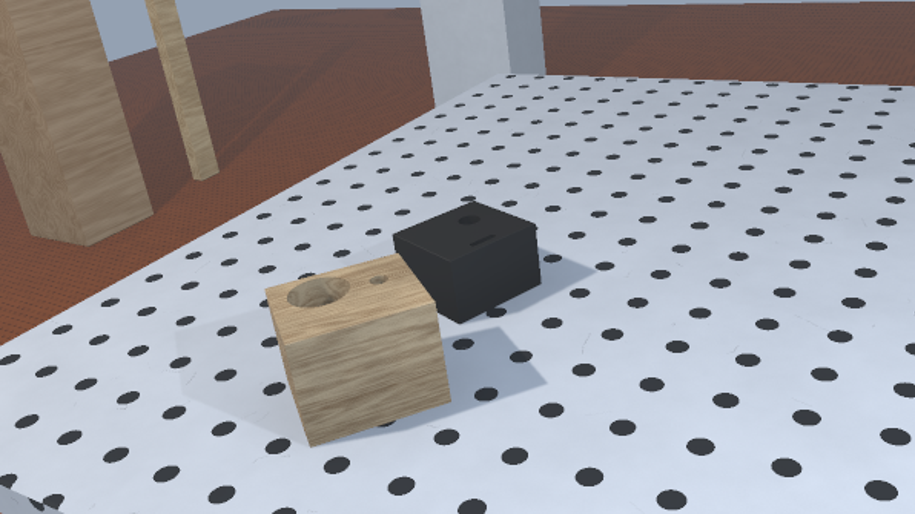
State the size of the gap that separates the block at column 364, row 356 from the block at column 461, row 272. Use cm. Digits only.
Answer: 3.5
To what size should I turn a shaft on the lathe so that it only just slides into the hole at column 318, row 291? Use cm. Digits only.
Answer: 3.8
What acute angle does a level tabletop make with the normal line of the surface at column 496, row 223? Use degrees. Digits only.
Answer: 90
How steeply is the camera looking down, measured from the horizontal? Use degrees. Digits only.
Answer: 25
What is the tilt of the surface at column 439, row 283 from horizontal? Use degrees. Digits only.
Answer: 90
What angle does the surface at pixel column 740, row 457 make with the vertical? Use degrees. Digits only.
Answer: 90
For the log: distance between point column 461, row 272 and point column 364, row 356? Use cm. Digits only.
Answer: 12.2
